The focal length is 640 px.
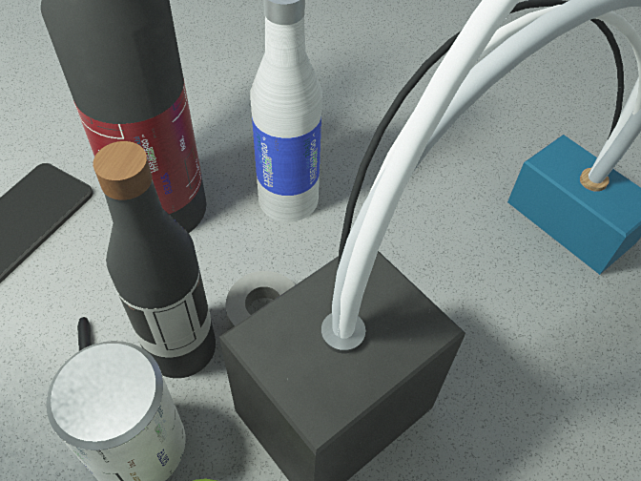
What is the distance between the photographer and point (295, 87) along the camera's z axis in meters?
0.505

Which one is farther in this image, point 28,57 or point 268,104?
point 28,57

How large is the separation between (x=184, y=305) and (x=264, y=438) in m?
0.115

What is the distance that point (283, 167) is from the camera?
565mm

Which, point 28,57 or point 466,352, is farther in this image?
point 28,57

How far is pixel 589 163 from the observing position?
1.967 ft

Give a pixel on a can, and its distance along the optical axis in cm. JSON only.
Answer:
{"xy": [116, 413], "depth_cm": 39.9}

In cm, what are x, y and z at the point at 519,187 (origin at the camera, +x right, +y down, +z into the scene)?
(19.0, -5.1, 62.3)

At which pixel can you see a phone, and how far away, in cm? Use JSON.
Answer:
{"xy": [10, 229], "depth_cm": 60.5}

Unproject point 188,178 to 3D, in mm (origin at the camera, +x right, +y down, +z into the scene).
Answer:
(-117, -55, 569)

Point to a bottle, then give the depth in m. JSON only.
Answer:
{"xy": [154, 265], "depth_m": 0.409}

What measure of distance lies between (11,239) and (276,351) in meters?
0.335

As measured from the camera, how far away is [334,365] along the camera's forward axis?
398mm

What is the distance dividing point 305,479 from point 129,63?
1.010 ft

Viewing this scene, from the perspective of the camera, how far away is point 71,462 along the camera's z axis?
48.8 centimetres

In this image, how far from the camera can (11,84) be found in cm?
73.6

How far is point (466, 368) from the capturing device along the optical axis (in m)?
0.544

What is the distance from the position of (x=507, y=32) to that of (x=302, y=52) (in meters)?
0.204

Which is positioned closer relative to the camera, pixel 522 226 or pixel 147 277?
pixel 147 277

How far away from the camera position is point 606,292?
1.941 feet
